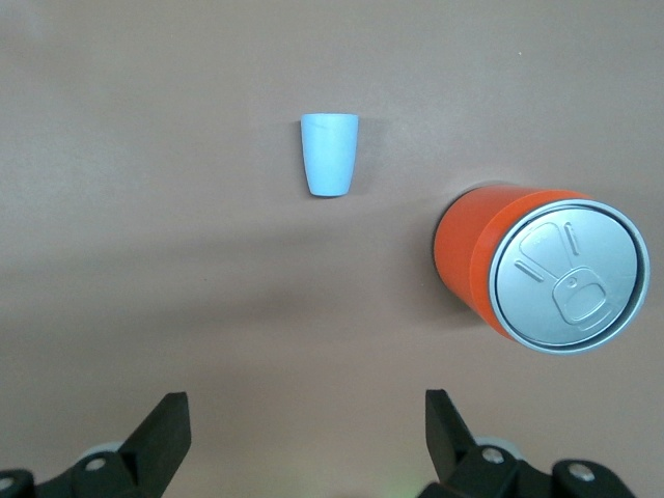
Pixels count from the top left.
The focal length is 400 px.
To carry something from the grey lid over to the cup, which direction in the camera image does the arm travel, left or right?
left
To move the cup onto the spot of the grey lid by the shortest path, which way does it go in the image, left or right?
right
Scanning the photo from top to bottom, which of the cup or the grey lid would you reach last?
the grey lid
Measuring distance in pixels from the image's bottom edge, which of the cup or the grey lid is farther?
the cup
